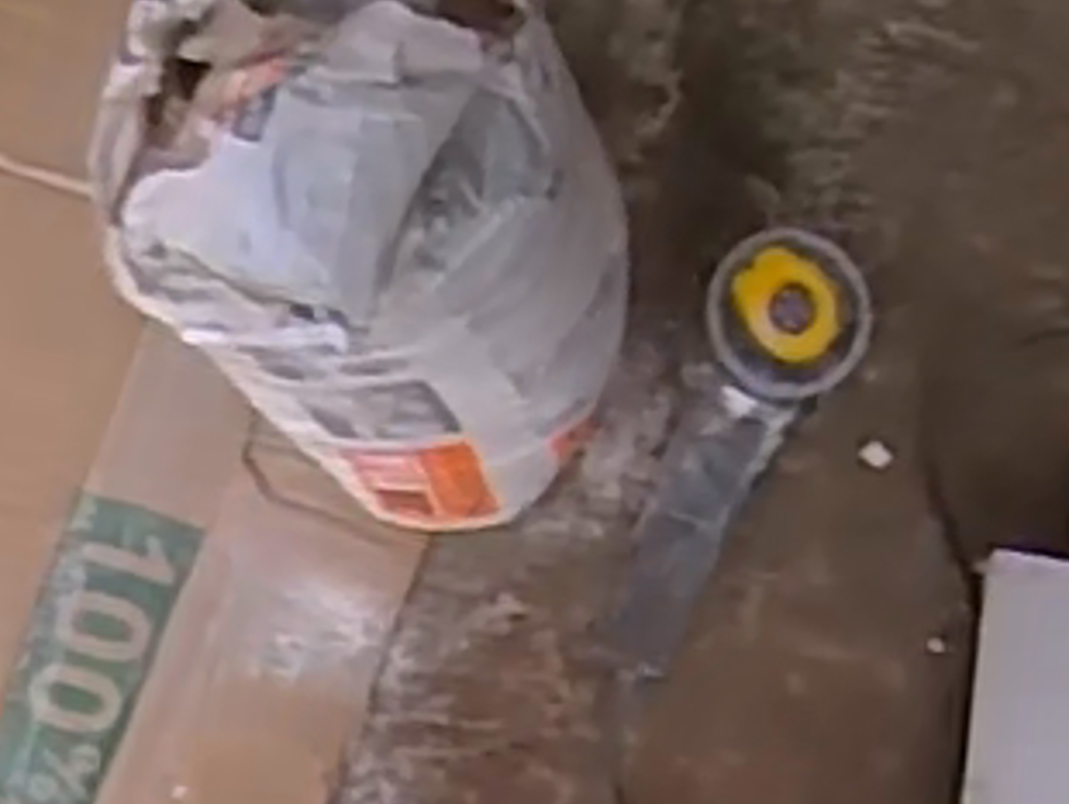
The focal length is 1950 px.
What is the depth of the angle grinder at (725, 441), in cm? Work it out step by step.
Edge pixels: (849, 255), (604, 647)
True span ≈ 28.9 cm
Span in the image = √((849 − 604)² + (647 − 255)²) = 462 px
Distance = focal length × true span ÷ span in the image = 1950 × 28.9 ÷ 462 = 122.0 cm
